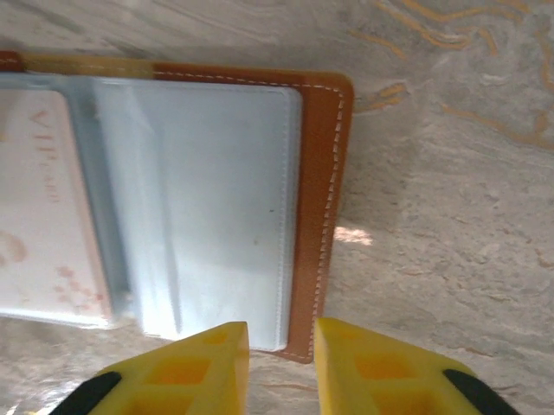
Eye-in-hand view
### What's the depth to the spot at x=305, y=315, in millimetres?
Approximately 125 millimetres

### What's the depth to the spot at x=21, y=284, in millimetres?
Approximately 129 millimetres

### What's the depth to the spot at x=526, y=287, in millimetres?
Approximately 126 millimetres

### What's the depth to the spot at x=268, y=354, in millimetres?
Approximately 150 millimetres

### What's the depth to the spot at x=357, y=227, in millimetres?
Approximately 121 millimetres

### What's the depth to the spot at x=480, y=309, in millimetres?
Approximately 131 millimetres

